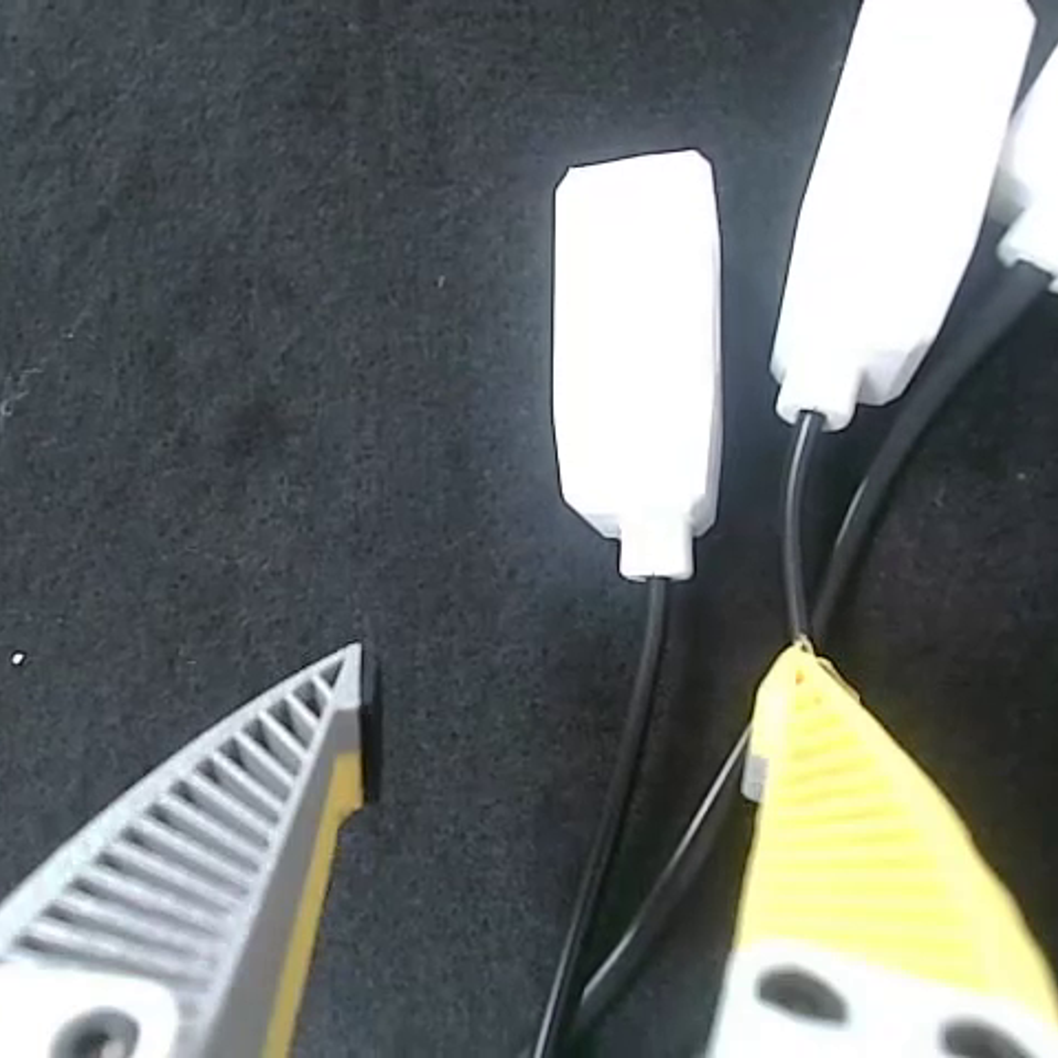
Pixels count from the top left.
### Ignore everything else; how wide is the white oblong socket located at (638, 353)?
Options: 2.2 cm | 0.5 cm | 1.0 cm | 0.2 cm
2.2 cm

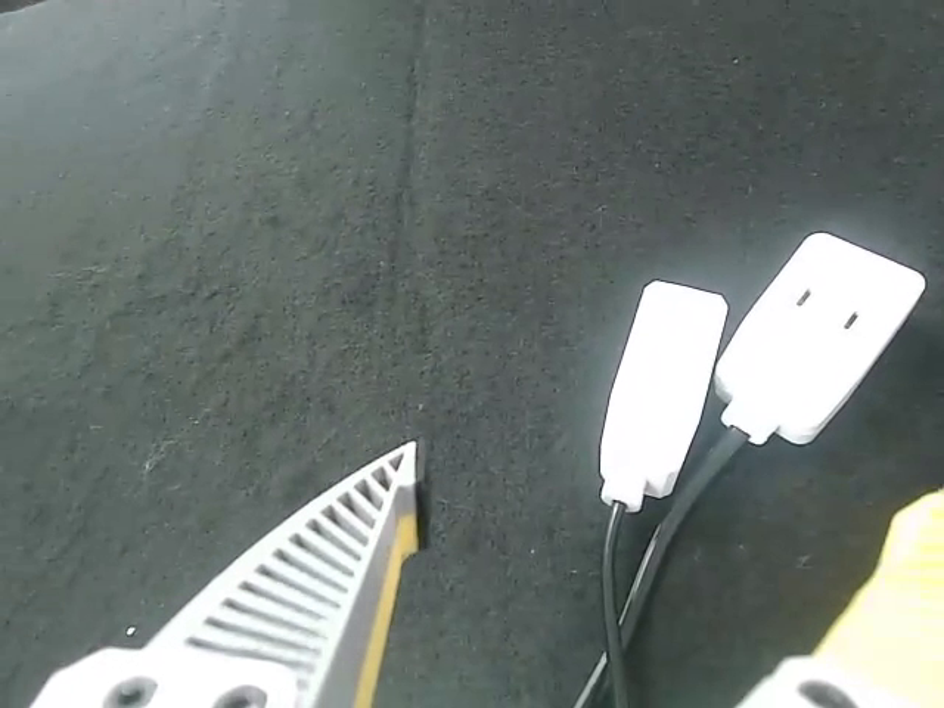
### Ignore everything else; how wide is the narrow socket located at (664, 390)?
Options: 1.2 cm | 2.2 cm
2.2 cm

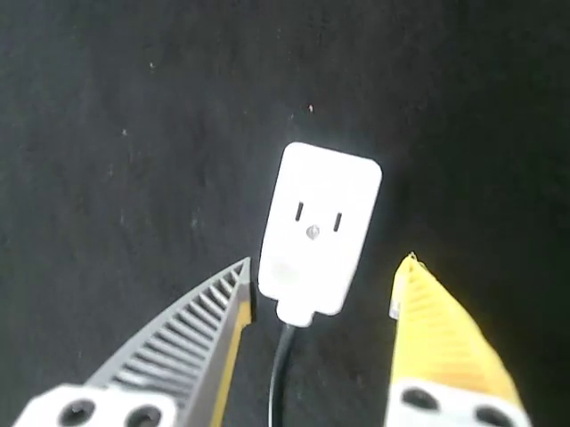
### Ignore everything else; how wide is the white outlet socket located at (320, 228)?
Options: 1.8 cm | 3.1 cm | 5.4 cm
3.1 cm

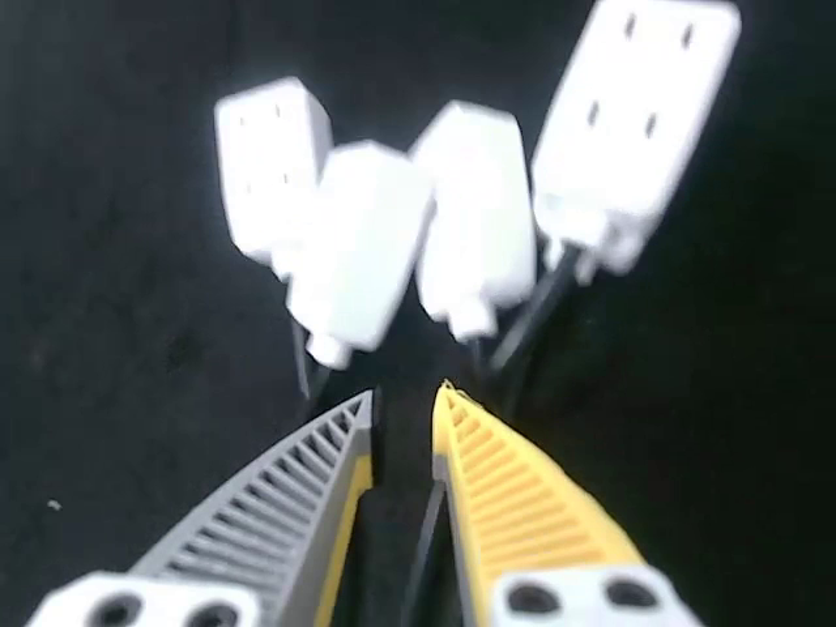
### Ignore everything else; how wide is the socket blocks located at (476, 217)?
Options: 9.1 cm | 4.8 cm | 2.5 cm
2.5 cm

